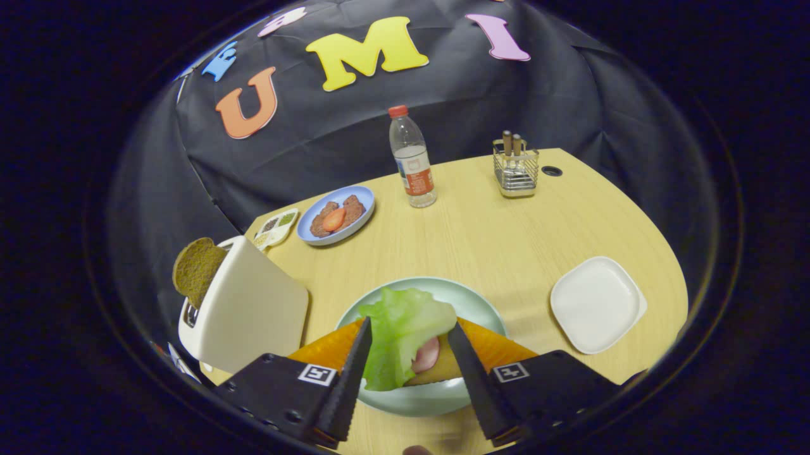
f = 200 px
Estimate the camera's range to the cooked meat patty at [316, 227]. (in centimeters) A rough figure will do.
45
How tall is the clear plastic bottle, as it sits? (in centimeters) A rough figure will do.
23
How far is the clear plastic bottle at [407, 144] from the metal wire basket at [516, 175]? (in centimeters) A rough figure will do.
23
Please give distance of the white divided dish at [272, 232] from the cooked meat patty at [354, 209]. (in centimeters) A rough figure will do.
28
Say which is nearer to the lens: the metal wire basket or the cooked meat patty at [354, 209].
metal wire basket
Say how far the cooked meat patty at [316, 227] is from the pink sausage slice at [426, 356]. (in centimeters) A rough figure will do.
40
